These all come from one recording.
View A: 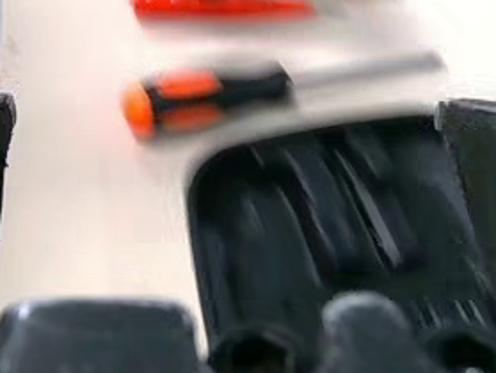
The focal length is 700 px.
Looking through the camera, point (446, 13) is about 0.407 m away.
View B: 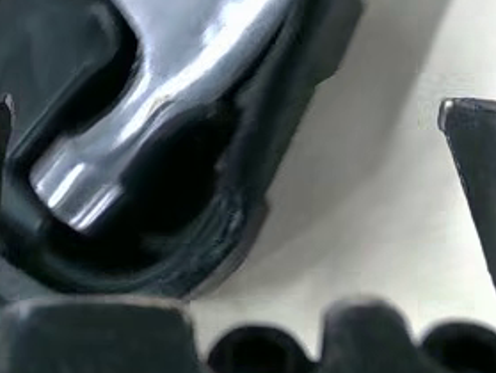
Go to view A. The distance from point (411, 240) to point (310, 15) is 0.156 m.
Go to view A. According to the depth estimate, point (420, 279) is 0.286 m from the camera.
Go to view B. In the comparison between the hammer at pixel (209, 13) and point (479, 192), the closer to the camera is point (479, 192).
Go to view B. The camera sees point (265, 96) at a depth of 0.124 m.
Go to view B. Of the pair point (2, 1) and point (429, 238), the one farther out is point (2, 1).
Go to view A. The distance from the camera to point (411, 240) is 0.296 m.
